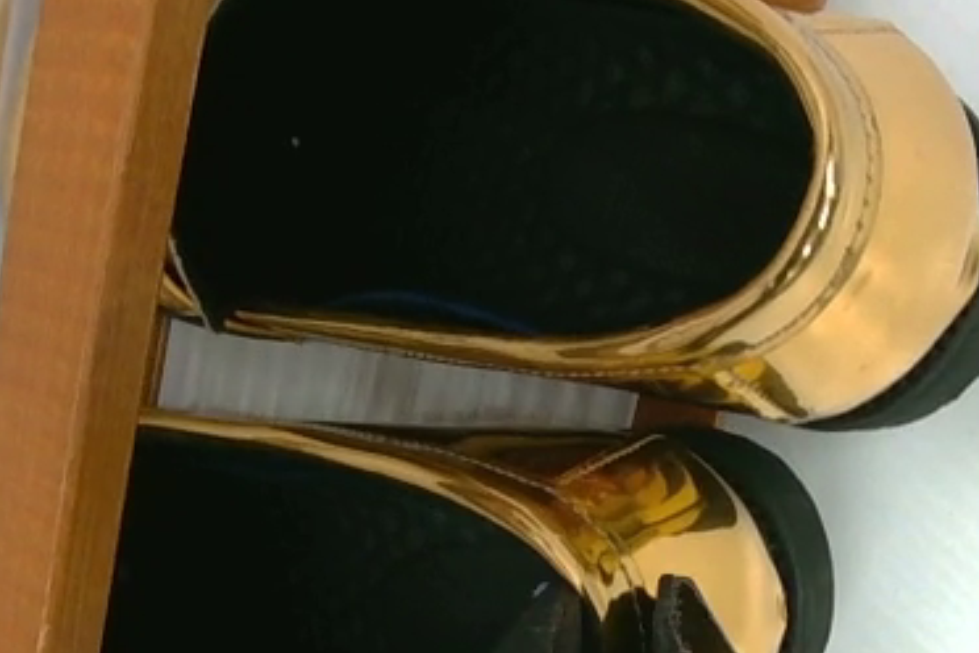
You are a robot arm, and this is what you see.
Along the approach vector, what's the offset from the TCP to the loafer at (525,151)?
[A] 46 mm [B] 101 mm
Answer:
B
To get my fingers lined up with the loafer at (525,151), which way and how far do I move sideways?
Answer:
19 mm to the left
